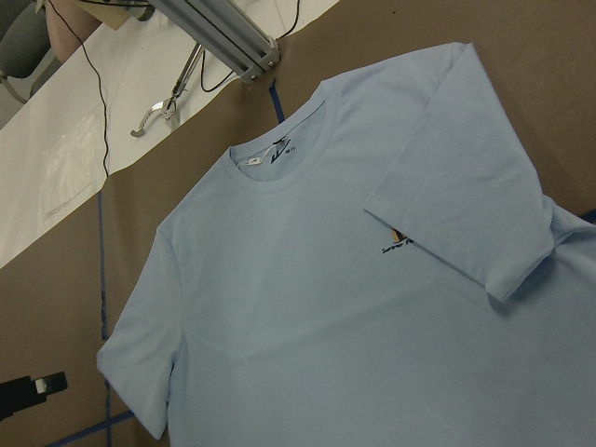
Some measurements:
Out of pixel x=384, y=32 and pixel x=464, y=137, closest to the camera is pixel x=464, y=137.
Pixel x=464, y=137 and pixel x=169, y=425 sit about forty-nine centimetres from each other.
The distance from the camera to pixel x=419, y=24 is fifty centimetres.
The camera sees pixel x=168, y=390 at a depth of fifty-six centimetres.
